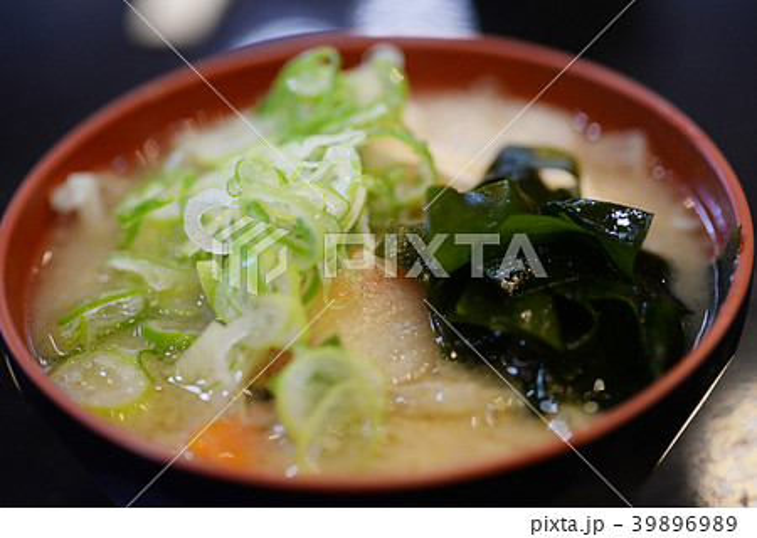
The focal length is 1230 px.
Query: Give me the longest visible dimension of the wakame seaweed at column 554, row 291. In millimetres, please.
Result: 46 mm
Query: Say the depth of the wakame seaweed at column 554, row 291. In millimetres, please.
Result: 188 mm
